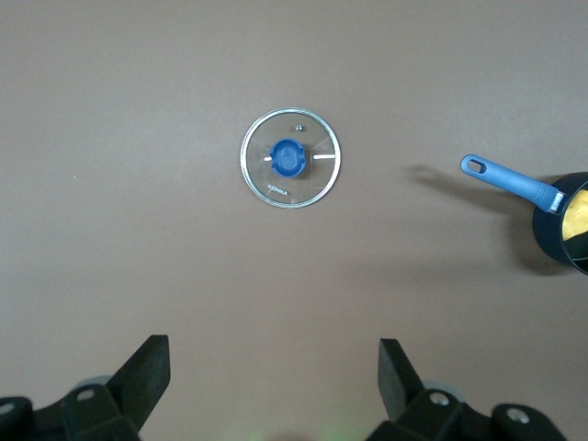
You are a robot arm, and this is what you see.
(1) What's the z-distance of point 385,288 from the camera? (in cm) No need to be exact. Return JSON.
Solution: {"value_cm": 64}
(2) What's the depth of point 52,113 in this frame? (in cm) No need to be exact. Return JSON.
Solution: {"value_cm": 64}
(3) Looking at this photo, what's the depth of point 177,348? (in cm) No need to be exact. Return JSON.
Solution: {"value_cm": 68}
